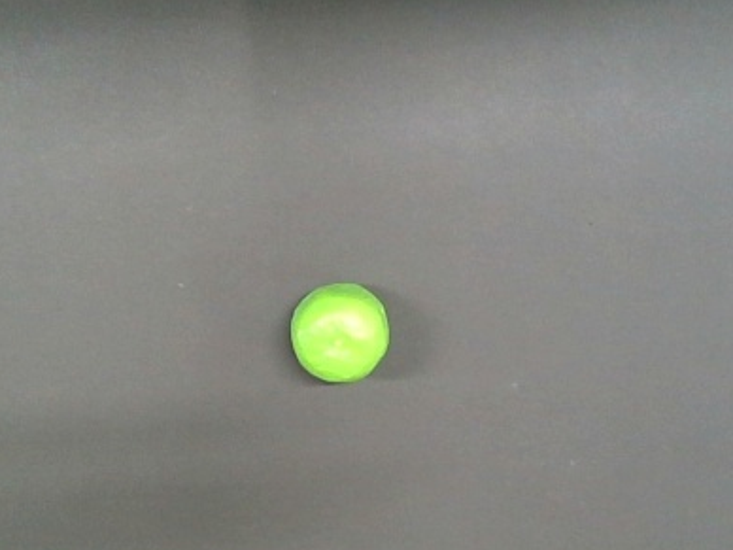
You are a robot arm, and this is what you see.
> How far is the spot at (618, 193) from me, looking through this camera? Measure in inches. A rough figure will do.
24
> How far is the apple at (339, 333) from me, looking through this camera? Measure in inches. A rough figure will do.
21
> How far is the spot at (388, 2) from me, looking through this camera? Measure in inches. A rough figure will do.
23
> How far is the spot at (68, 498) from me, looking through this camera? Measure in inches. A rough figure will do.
25
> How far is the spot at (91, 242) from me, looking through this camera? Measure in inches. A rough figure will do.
24
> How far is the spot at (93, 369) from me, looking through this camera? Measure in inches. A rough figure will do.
24
